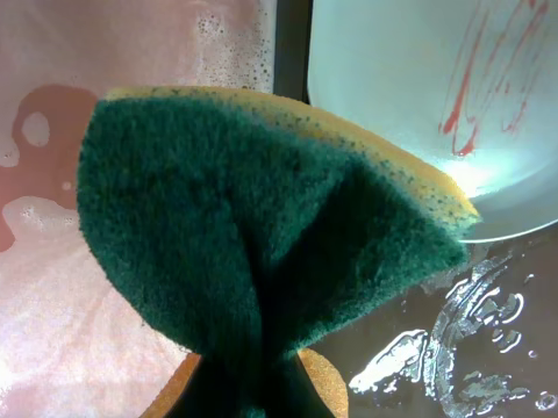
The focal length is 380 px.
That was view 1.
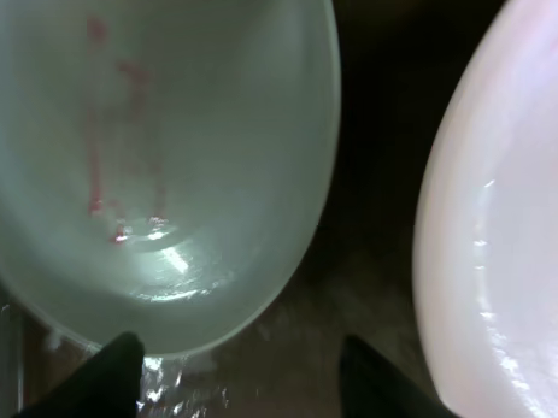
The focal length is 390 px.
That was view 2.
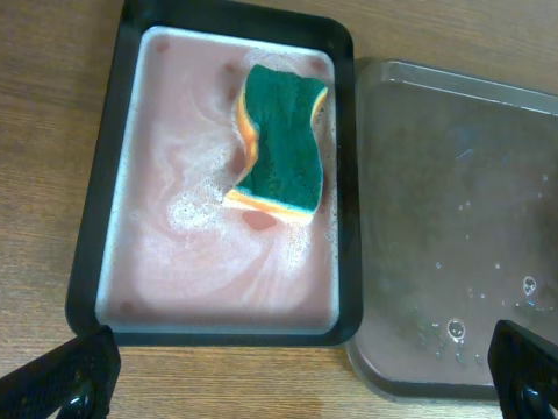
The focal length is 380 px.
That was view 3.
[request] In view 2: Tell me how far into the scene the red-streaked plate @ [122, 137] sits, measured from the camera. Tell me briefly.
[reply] The camera is 16.7 centimetres from the red-streaked plate @ [122, 137].
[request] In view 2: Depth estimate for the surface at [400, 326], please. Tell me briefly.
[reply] Around 13.1 centimetres.
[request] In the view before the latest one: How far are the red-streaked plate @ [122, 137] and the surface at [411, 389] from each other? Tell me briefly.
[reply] It comes to 14.8 centimetres.
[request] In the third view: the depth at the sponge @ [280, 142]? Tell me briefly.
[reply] 29.1 centimetres from the camera.
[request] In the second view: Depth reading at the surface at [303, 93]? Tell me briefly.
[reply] Maybe 13.5 centimetres.
